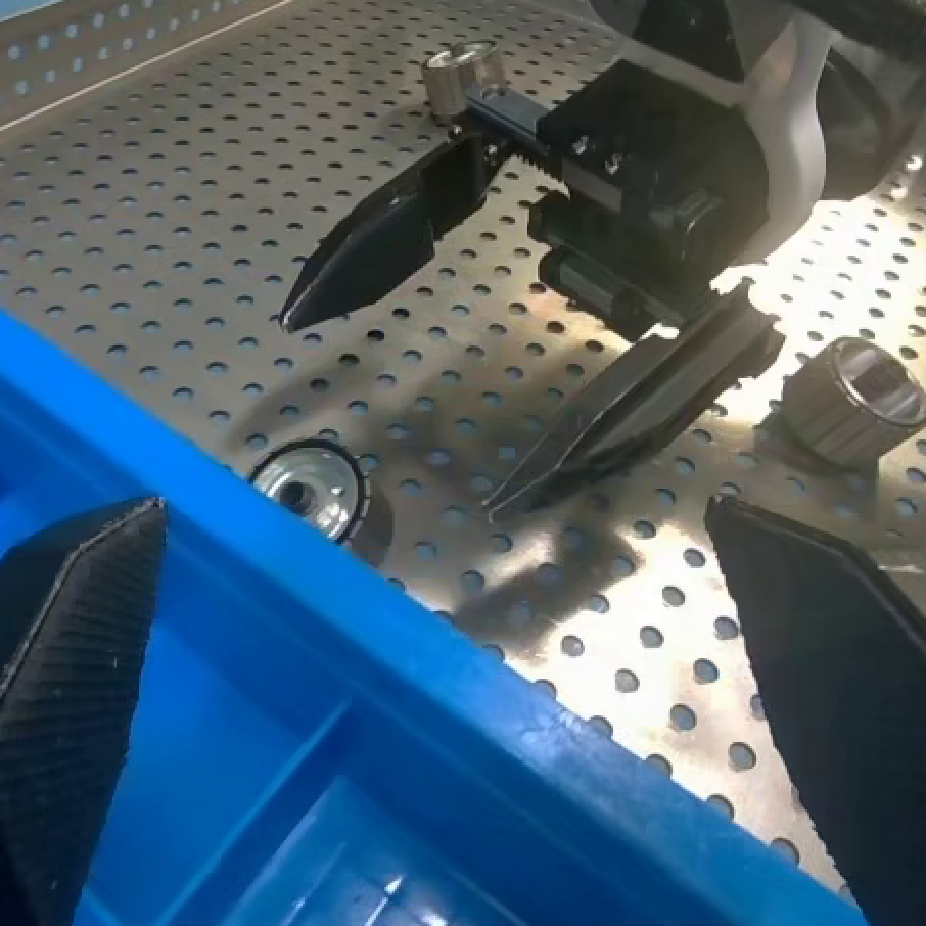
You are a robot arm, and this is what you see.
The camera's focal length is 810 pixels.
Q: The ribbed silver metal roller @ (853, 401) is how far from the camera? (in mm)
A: The camera is 238 mm from the ribbed silver metal roller @ (853, 401).
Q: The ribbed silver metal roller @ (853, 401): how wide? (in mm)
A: It measures about 39 mm.
